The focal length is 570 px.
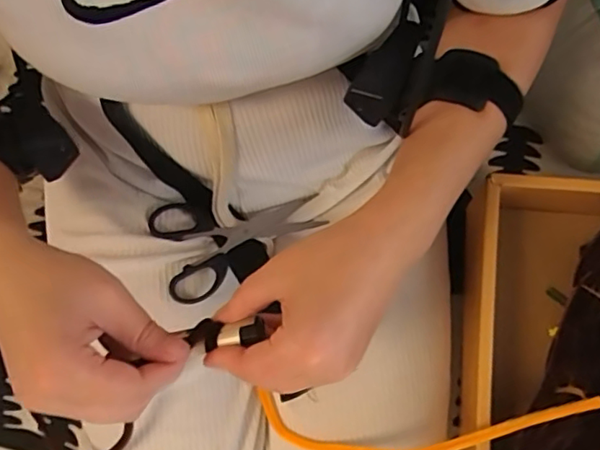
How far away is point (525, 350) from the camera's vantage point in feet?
1.492

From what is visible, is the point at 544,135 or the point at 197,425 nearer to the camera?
the point at 197,425

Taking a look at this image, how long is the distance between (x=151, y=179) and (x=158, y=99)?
126 millimetres

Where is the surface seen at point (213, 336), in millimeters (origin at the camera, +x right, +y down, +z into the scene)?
(-50, 64, 329)

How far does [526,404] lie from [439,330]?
0.087 metres

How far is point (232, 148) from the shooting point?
416 millimetres

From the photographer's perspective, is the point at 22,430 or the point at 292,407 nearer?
the point at 292,407

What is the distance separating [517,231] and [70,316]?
1.201 feet

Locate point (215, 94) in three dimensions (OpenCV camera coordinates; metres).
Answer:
(-0.053, -0.082, 0.359)

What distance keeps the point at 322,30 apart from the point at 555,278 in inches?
11.61

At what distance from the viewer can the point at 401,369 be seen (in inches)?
17.27

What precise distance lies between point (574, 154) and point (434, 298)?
0.652 ft

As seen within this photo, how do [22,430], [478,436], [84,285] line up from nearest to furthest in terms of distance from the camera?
[84,285]
[478,436]
[22,430]

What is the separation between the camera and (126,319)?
0.301 meters

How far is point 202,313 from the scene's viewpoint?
0.464 meters

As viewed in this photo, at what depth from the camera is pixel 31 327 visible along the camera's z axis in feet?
0.898

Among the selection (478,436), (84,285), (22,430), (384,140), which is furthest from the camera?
(22,430)

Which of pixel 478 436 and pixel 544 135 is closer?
pixel 478 436

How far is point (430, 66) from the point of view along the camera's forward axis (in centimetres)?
35.2

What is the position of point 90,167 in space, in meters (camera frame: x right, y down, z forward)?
(-0.172, -0.047, 0.471)

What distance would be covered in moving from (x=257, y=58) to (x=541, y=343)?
1.045 ft

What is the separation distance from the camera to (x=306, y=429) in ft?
1.406

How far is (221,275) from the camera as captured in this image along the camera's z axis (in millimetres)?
462
